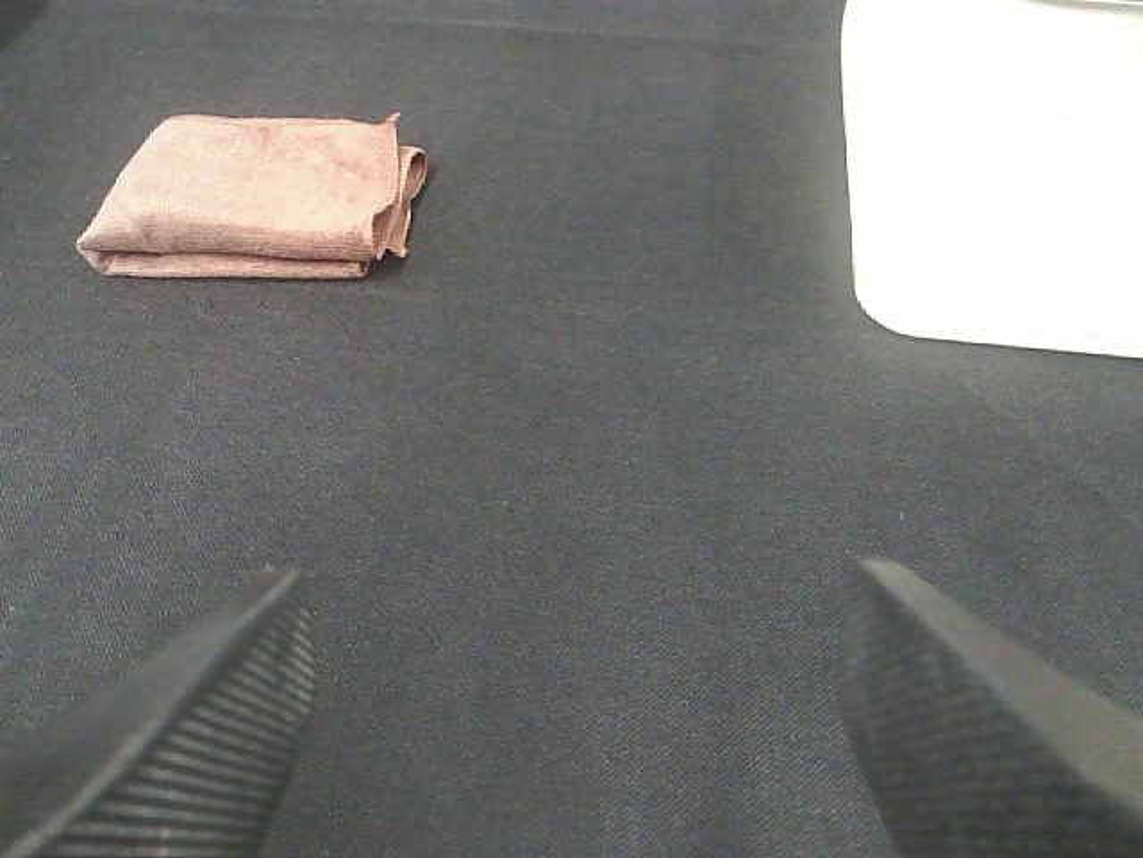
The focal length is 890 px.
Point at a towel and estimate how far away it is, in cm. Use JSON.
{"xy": [258, 195], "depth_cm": 51.6}
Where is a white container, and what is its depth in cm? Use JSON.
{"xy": [990, 170], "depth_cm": 55.3}
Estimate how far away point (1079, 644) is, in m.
0.374
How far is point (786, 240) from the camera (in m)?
0.532
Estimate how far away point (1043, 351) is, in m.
0.475
